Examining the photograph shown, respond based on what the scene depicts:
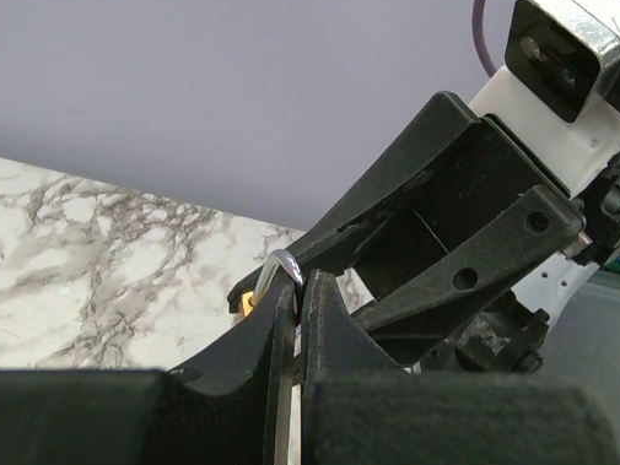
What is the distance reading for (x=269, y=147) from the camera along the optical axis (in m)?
0.696

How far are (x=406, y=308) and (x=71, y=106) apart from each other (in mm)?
648

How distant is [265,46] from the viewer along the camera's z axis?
61.6cm

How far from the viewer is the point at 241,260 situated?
2.058 ft

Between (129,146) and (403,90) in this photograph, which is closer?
(403,90)

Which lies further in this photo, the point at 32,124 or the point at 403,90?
the point at 32,124

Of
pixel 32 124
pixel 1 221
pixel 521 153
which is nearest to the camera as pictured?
pixel 521 153

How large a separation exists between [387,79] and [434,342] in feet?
1.647

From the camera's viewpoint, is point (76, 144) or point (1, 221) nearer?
point (1, 221)

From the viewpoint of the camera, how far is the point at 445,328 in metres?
0.192

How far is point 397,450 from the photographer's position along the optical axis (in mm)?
30

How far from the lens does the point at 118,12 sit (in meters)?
0.600

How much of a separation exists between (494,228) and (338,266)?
71mm

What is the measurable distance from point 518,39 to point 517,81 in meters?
0.020

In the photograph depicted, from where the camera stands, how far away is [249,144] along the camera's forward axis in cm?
69.3

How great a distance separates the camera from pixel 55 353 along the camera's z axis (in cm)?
45.2

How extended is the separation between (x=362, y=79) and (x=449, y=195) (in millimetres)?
470

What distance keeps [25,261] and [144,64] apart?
290mm

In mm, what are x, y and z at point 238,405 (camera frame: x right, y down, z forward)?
(-6, 16, 44)

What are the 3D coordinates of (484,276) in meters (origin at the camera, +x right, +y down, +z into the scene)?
(0.063, 0.016, 0.172)

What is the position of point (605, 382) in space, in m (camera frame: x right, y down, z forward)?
(0.390, 0.197, 0.618)

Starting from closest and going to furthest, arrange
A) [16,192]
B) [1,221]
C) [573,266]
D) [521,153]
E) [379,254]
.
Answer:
[521,153], [379,254], [573,266], [1,221], [16,192]

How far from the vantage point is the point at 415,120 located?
0.195m
